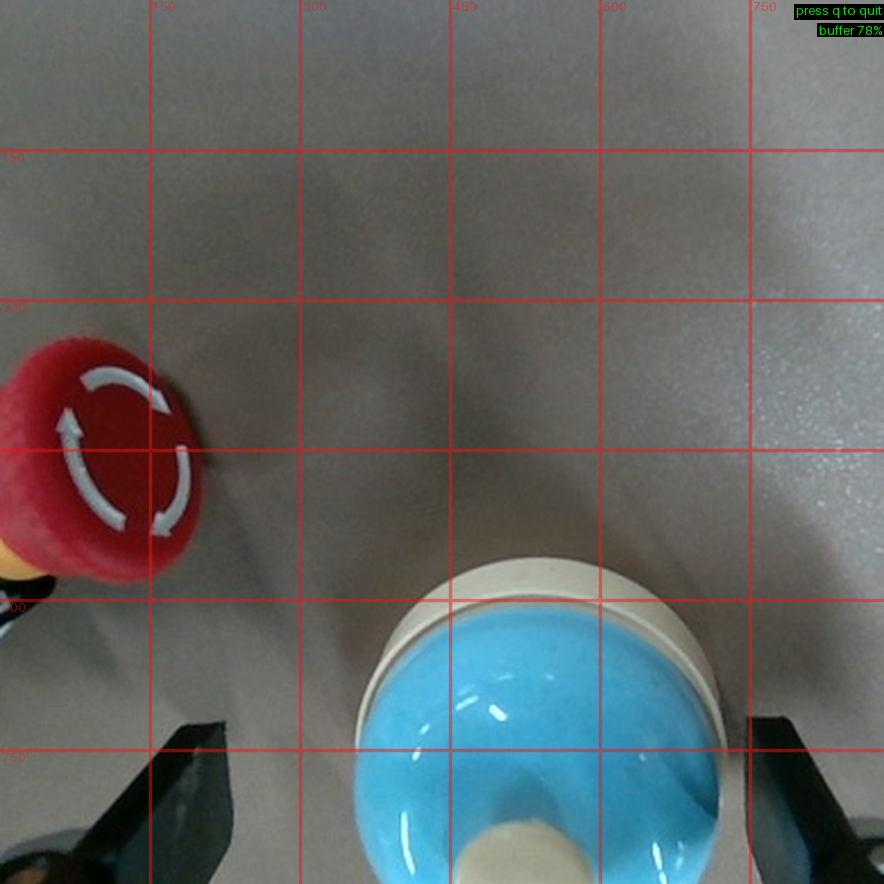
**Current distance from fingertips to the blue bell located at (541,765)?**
0.044 m

